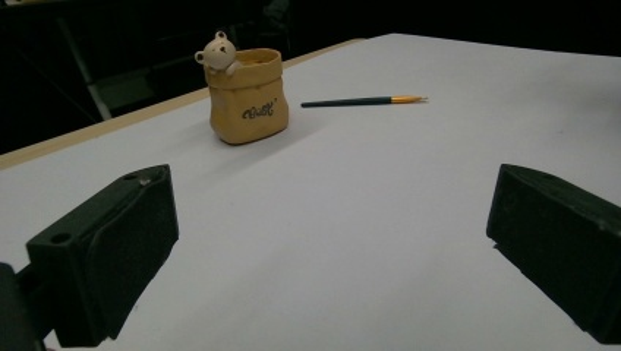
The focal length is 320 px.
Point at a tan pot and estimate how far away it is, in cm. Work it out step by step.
Location: (249, 119)
Edge pixels: (211, 101), (282, 91)
Apparent span = sqrt((282 - 211)^2 + (101 - 91)^2) = 72 px
Actual span: about 7.1 cm
Distance from the camera = focal length * actual span / apparent span = 320 * 7.1 / 72 = 31.6 cm
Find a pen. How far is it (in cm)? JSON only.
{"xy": [380, 100], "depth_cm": 38.7}
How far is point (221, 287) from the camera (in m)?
0.19
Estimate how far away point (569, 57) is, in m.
0.48
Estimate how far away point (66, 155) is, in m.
0.34
